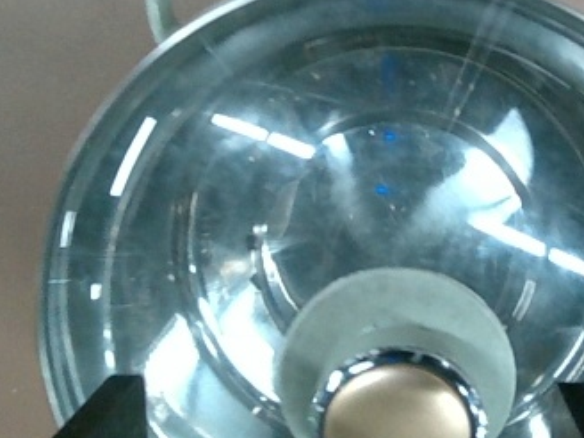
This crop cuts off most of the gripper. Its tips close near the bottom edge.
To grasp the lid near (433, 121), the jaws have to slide right.
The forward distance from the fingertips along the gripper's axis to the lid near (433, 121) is 12 centimetres.
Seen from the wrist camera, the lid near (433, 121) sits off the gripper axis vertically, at 7 centimetres up.
